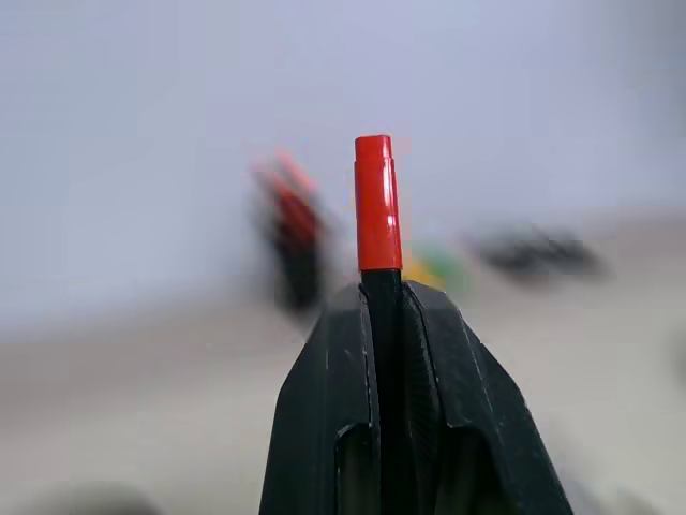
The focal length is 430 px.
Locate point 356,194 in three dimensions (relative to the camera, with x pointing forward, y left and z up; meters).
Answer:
(0.105, -0.003, 0.016)

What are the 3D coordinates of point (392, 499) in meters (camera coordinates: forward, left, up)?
(0.075, -0.009, -0.043)

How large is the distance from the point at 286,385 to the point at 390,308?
31 mm

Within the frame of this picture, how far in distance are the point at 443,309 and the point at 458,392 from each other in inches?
0.84

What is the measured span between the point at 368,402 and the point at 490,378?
2.0 centimetres

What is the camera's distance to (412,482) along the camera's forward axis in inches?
2.92

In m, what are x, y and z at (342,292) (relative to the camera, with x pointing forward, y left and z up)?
(0.093, 0.000, -0.007)

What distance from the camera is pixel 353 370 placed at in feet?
0.217

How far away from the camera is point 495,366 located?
6.9cm

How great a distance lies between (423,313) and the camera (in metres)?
0.078

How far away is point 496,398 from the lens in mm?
63

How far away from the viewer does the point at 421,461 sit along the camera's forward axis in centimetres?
6.6

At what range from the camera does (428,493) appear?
65 millimetres

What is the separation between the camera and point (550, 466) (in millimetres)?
57

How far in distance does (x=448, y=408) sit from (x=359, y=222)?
0.053m

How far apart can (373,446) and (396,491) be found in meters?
0.021

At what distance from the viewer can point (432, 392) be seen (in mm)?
62
